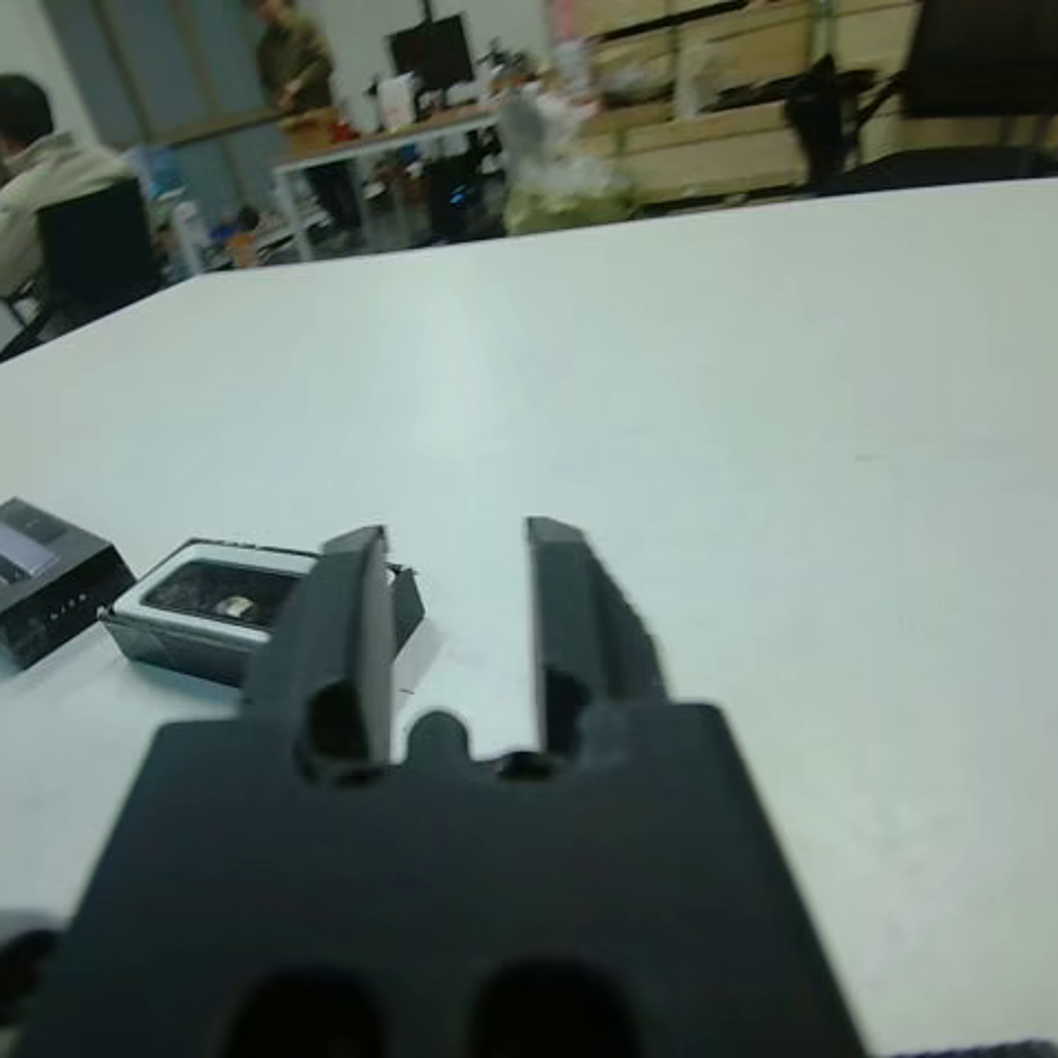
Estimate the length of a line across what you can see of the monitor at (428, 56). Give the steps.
Physical size: about 38.3 cm
Edge pixels: (396, 64), (469, 48)
Apparent size = sqrt((469 - 396)^2 + (64 - 48)^2) = 75 px
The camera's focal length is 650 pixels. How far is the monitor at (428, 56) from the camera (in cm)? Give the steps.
Distance = focal length * physical size / apparent size = 650 * 38.3 / 75 = 331.9 cm
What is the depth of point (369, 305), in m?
0.586
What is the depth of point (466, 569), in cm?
24.4
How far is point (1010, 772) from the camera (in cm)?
14.2
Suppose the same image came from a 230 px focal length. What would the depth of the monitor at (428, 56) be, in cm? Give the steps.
Distance = focal length * physical size / apparent size = 230 * 38.3 / 75 = 117.5 cm
